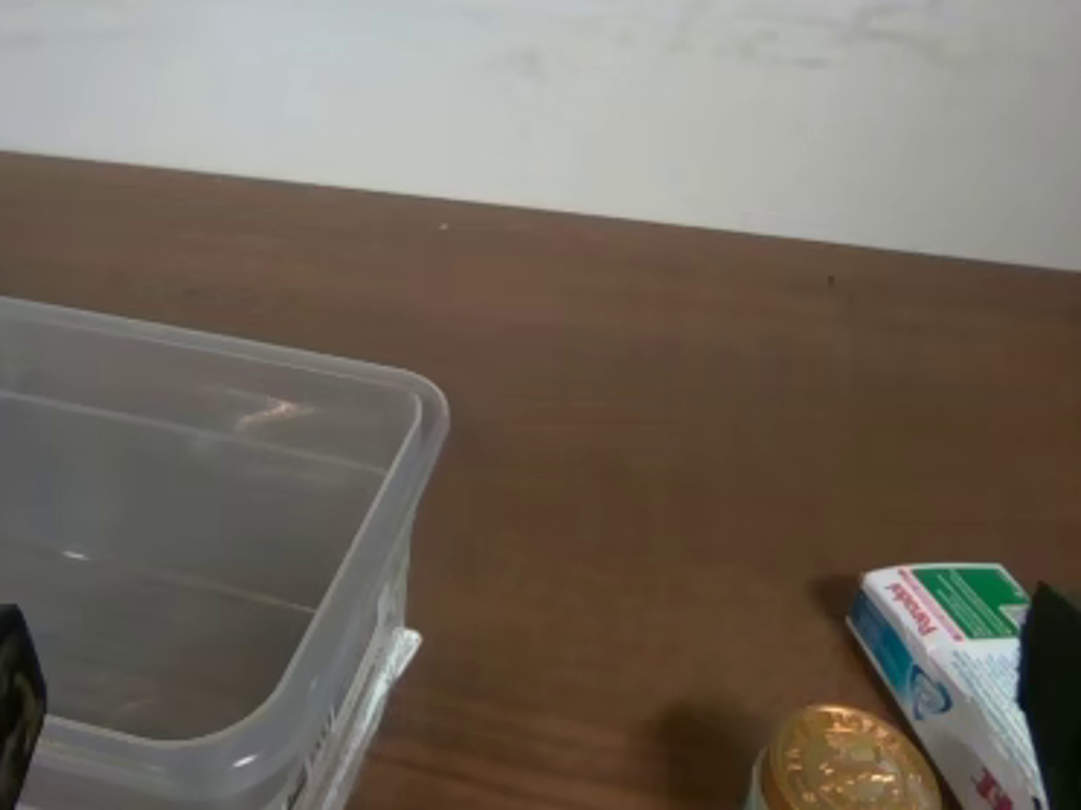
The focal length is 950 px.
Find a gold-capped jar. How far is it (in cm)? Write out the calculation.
Location: (844, 782)
Edge pixels: (754, 770), (931, 770)
Apparent span = 931 - 754 = 177 px
Physical span ≈ 4.2 cm
Distance = focal length · physical span / apparent span = 950 · 4.2 / 177 = 22.5 cm
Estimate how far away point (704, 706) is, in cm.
29.7
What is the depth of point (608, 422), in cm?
42.9
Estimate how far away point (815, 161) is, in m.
0.60
